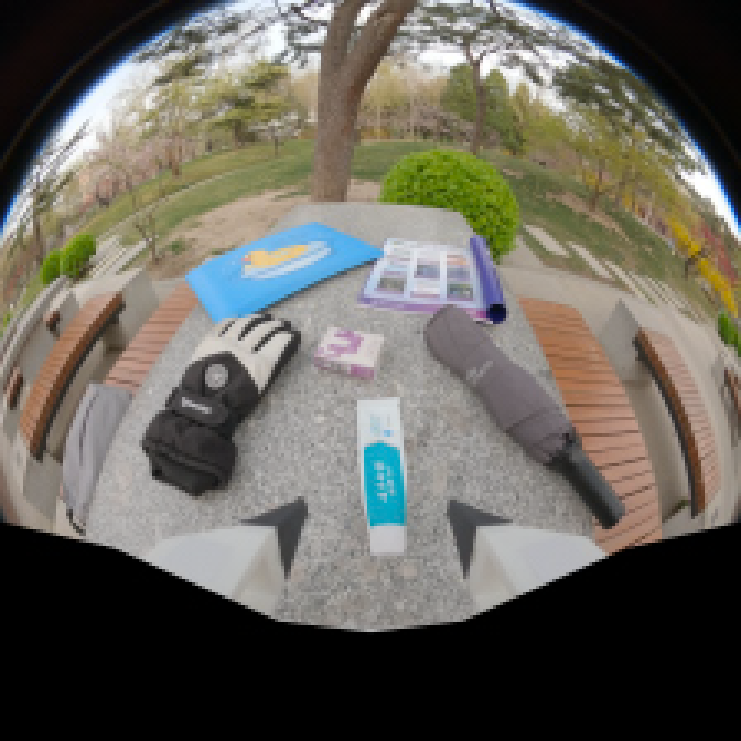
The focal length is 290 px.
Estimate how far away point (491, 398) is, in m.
0.283
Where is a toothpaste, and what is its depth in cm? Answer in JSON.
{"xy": [378, 421], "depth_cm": 29.0}
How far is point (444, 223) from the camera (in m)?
0.760
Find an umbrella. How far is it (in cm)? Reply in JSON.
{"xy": [511, 395], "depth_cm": 26.6}
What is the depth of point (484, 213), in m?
1.409
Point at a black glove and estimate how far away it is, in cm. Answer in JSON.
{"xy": [190, 444], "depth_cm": 22.3}
